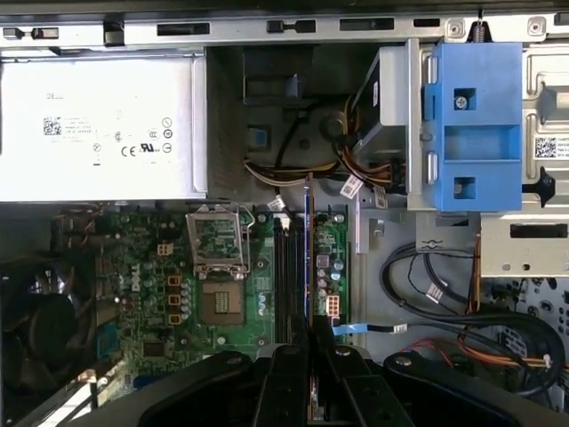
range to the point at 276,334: 327 mm.
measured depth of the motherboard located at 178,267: 334 mm.
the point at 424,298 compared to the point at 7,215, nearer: The point at 7,215.
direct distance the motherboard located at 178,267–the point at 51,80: 191 mm.
